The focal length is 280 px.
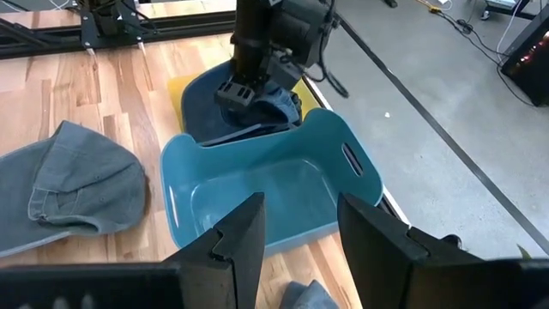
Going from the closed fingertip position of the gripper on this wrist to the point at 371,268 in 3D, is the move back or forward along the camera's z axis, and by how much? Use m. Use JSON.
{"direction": "back", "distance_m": 0.032}

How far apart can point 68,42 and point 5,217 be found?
1.389ft

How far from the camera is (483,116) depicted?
2.011 m

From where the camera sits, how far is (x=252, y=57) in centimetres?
39.9

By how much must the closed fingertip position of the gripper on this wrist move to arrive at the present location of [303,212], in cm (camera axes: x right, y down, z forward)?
(2.9, 7.6, 35.1)

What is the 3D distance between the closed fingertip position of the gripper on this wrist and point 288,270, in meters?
0.329

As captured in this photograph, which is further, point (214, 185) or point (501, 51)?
point (501, 51)

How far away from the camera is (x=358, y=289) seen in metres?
0.087

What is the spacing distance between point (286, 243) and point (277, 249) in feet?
0.092

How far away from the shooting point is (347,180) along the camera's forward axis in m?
0.440

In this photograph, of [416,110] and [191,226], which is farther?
[416,110]

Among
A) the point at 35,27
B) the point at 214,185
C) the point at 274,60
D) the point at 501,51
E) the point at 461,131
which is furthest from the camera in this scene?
the point at 501,51

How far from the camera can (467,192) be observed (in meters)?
1.586

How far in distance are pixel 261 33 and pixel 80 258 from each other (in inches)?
15.63

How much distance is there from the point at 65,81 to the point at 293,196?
52.9 cm

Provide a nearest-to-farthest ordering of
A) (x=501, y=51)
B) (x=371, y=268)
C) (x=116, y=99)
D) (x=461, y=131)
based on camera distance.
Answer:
(x=371, y=268), (x=116, y=99), (x=461, y=131), (x=501, y=51)

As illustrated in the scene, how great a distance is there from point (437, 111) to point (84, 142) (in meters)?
2.146

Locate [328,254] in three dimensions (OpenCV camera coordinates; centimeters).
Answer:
(7.5, 15.1, 42.2)

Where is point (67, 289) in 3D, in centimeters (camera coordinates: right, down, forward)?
(-2.7, 1.7, 3.5)

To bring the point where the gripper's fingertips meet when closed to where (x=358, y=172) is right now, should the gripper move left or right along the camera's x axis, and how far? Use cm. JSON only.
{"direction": "right", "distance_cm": 10.8}

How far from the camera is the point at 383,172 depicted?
161.1cm

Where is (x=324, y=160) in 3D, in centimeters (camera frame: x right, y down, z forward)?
(8.0, 1.0, 49.0)

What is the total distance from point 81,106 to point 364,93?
1817 mm

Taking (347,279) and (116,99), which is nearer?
(347,279)

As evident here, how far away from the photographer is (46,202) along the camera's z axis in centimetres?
40.8

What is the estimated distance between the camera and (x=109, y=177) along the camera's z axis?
442mm

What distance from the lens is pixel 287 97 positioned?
48.0cm
